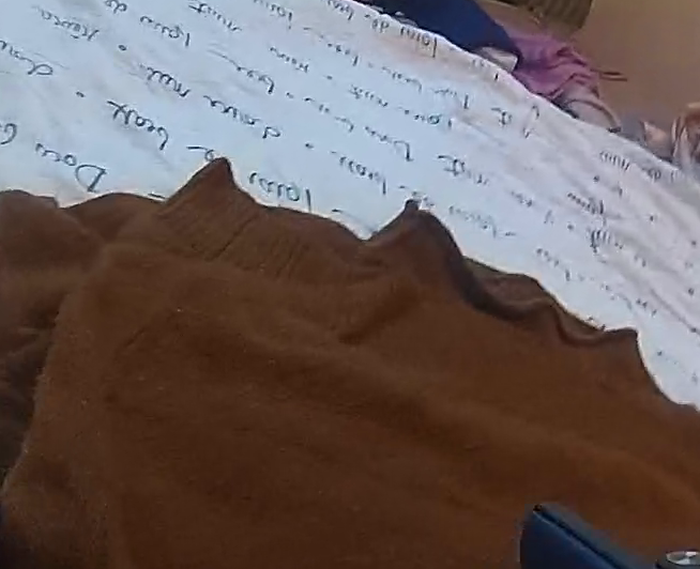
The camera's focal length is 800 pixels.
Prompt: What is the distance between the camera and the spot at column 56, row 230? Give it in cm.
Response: 26.5 centimetres

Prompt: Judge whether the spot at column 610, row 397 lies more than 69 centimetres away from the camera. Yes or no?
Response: no

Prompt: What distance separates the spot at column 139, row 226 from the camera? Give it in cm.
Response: 29.5 centimetres

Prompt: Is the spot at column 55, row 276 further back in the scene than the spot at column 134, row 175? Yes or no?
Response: no

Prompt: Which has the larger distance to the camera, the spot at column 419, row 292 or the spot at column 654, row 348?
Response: the spot at column 654, row 348

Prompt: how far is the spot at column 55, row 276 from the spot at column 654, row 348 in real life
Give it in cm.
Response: 39.5 centimetres

